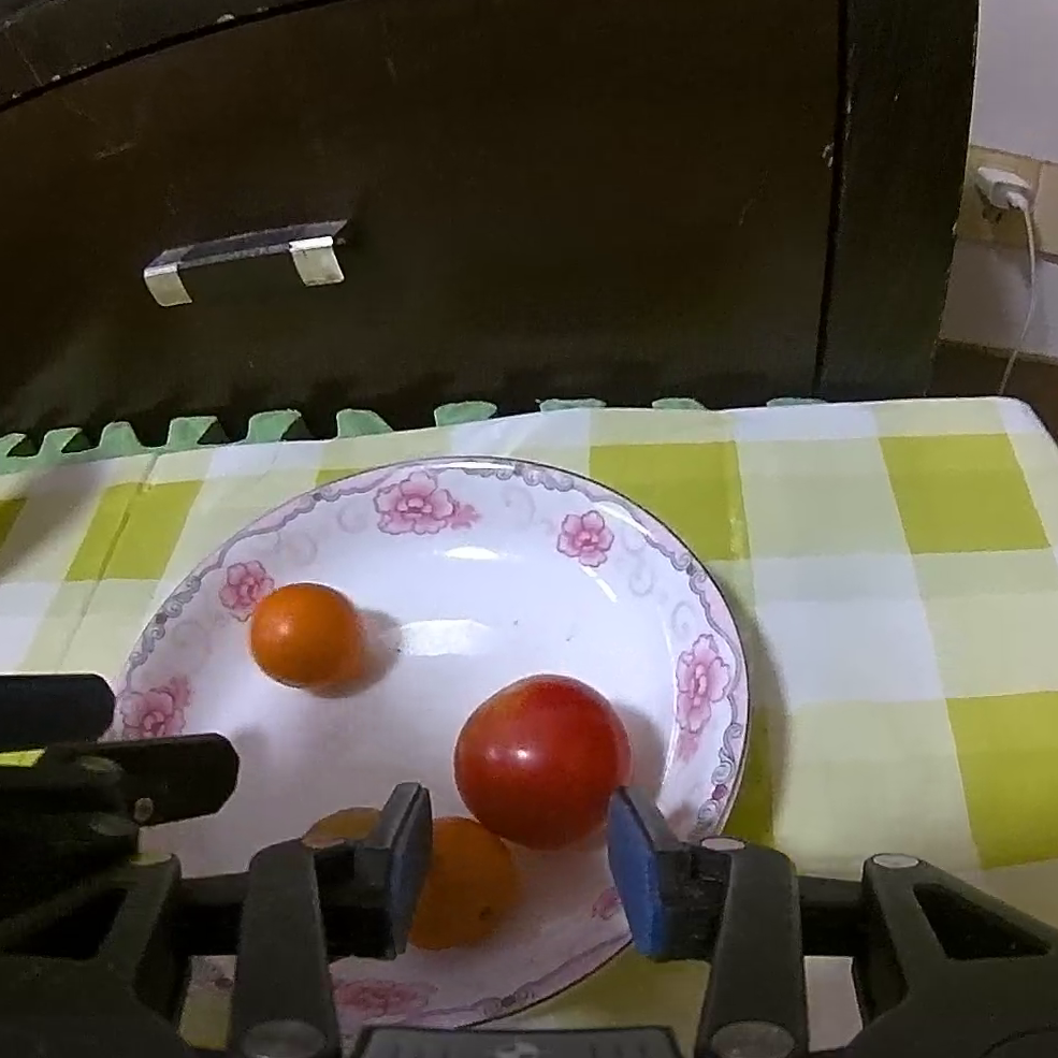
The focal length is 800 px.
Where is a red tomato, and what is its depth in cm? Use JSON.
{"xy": [541, 753], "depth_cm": 18.0}
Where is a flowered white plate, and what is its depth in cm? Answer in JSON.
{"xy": [488, 574], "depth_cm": 26.2}
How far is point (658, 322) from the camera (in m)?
0.295
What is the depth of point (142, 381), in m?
0.355
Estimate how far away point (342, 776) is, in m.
0.229
